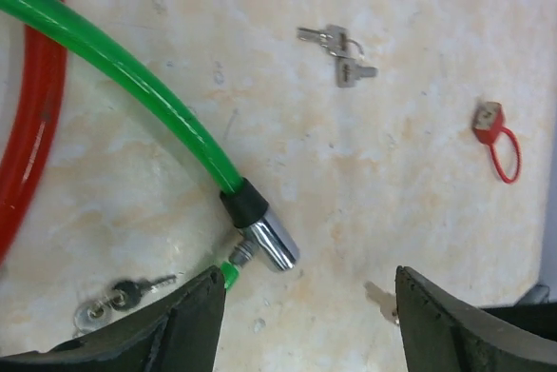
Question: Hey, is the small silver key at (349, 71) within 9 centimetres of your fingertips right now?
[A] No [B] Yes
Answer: [A] No

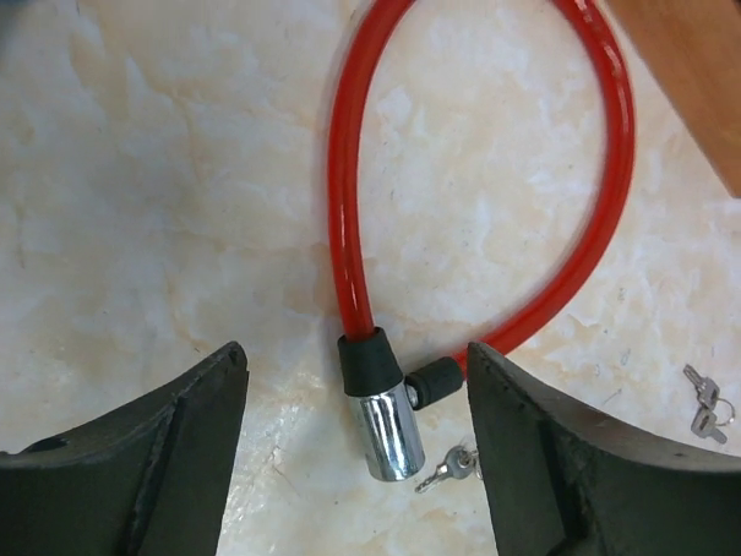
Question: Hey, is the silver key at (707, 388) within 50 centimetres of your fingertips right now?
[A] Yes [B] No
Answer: [A] Yes

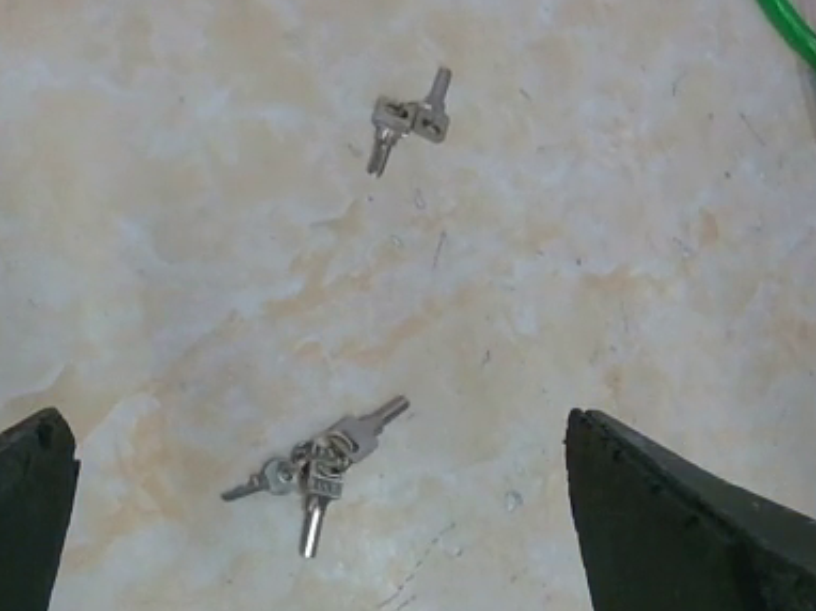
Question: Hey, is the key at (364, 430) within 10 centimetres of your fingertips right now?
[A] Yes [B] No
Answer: [B] No

